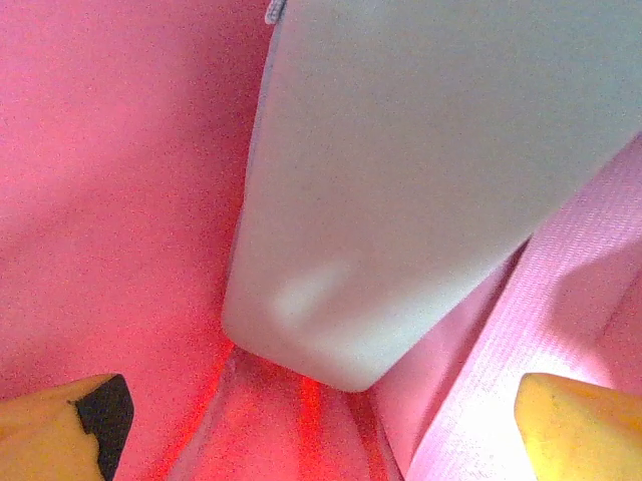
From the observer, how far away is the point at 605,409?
0.071m

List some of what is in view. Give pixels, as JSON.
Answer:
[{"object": "pale mint pencil case", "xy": [421, 169]}]

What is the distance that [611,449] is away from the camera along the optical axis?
0.212ft

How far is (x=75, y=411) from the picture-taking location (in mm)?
74

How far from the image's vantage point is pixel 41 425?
0.220 feet

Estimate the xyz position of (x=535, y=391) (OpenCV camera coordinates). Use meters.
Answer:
(0.047, 0.034, 0.086)

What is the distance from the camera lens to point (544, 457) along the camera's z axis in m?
0.084

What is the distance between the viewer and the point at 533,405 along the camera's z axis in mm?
87

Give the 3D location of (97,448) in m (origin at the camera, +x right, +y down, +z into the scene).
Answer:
(-0.047, 0.043, 0.081)

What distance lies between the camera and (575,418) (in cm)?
7.3

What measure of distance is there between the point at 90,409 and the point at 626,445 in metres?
0.097

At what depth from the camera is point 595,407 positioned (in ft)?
0.237
